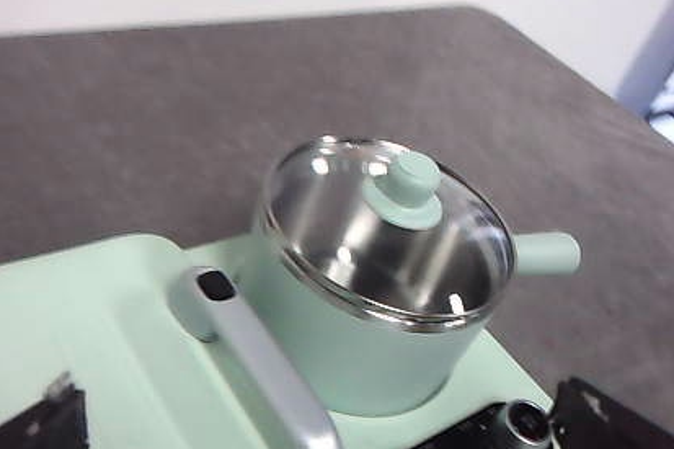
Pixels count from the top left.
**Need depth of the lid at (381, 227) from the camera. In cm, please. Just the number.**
41.5

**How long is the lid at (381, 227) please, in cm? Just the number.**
15.0

